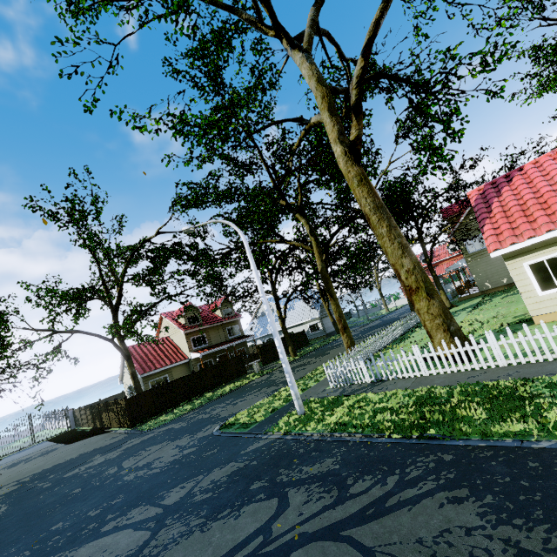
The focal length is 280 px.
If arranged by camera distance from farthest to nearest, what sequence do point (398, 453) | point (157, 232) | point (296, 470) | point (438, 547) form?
point (157, 232) > point (296, 470) > point (398, 453) > point (438, 547)

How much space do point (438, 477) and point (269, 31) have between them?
22.0 meters

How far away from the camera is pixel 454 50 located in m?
13.1

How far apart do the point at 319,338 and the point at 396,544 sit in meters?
36.0

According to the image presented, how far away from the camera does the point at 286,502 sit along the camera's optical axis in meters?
5.70

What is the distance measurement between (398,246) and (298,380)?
33.4ft

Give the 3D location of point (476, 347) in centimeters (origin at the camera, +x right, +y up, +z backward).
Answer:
(633, -221, -890)

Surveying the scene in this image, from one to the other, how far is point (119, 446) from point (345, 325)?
15.9 meters

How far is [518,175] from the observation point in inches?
509

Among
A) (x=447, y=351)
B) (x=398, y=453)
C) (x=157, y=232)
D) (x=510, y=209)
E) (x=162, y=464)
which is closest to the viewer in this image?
(x=398, y=453)

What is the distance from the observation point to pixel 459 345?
30.2ft

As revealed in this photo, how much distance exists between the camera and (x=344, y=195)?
81.2 ft

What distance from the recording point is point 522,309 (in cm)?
1465

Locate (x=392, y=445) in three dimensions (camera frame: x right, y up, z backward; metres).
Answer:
(2.67, -3.92, -6.55)

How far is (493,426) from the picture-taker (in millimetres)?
5699

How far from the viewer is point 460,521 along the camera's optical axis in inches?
155

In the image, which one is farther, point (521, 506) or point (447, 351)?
point (447, 351)

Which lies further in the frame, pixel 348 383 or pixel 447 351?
pixel 348 383

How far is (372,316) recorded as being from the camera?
51344 mm

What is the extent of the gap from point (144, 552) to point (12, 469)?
24.1 m

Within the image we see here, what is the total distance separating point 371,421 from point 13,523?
12.8 m

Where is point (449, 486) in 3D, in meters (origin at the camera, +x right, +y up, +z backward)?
(2.87, -3.48, -4.67)

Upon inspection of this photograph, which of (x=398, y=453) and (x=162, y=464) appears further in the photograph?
(x=162, y=464)
